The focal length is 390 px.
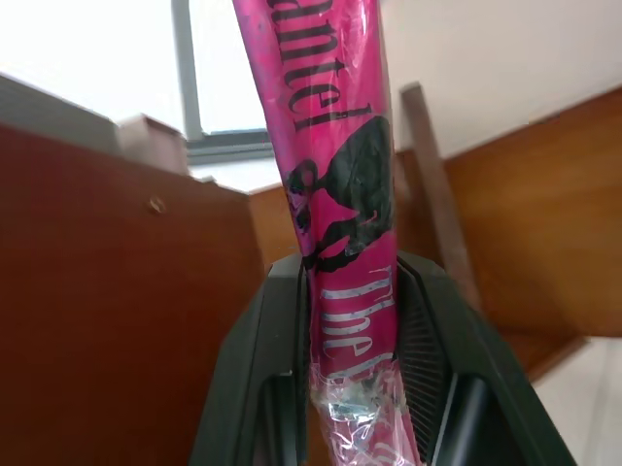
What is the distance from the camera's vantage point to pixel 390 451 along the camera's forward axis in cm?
9.6

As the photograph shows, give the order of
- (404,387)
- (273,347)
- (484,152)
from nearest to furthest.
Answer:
(273,347)
(404,387)
(484,152)

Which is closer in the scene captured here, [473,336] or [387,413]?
[473,336]

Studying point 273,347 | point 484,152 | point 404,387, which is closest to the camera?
point 273,347

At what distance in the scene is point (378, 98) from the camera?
0.069 metres

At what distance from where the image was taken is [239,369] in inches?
2.45

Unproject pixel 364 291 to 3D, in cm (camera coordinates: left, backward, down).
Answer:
(-1.1, -7.8, 1.1)

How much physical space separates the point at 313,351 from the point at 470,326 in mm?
36

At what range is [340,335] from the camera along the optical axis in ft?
0.270

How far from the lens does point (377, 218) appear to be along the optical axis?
0.072 m

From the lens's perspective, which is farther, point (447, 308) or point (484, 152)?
point (484, 152)

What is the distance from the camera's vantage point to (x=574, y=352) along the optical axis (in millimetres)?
242

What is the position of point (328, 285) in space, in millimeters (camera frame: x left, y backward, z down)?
(-4, -77, 10)

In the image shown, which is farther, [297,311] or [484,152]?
[484,152]

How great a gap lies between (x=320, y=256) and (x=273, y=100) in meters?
0.030

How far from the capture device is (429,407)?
69 millimetres

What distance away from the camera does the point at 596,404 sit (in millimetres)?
298

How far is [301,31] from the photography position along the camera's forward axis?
65mm

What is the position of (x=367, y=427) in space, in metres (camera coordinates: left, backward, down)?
(-0.014, -0.093, 0.047)

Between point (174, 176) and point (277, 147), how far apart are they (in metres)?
0.133

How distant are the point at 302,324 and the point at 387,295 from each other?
0.021 metres

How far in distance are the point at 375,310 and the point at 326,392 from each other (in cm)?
2.6
